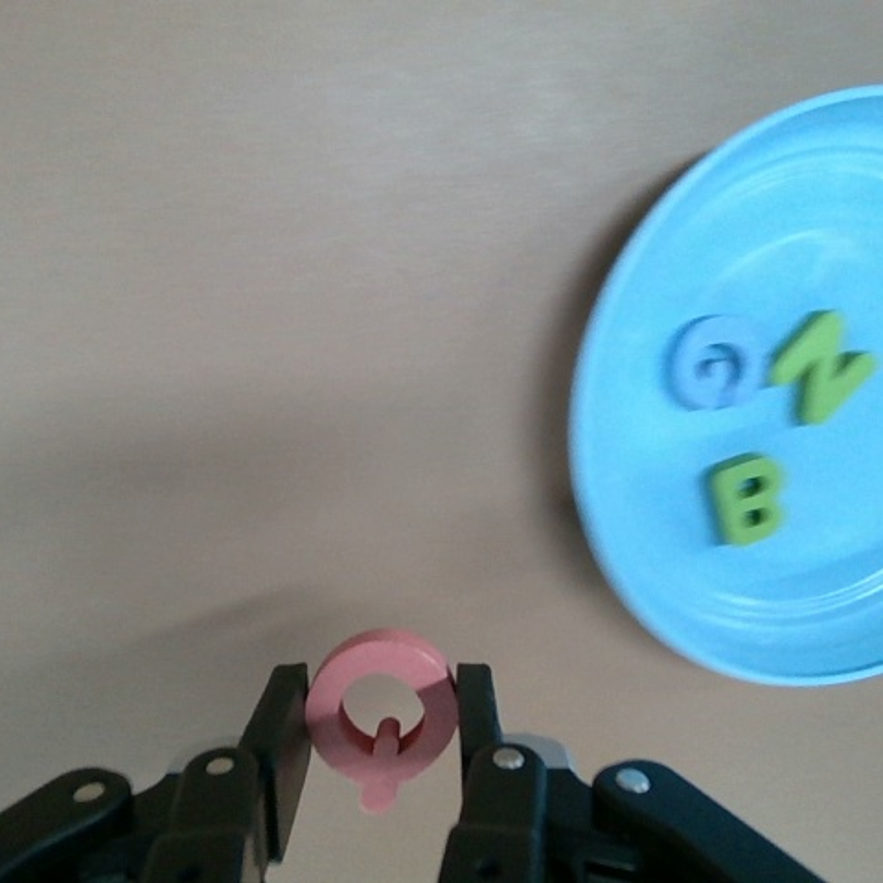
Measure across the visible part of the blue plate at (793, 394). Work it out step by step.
True size ≈ 18.9 cm
Edge pixels: (791, 107), (791, 683)
Size in the image = 683 − 107 = 576 px
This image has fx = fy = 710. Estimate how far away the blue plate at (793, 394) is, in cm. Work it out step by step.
Distance from the camera = focal length × true size / size in the image = 710 × 18.9 / 576 = 23.3 cm
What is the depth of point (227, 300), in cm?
21.6
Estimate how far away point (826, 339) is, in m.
0.238
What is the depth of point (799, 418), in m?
0.247
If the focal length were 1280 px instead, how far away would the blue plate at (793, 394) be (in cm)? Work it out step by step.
Distance from the camera = focal length × true size / size in the image = 1280 × 18.9 / 576 = 42.0 cm
